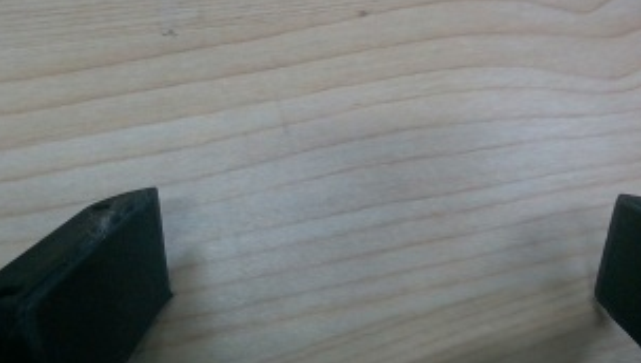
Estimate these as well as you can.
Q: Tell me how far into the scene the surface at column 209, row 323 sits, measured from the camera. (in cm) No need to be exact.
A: 9
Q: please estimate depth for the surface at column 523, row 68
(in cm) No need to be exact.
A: 12
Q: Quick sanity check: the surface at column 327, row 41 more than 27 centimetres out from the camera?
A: nope
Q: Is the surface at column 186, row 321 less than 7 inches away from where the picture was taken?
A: yep
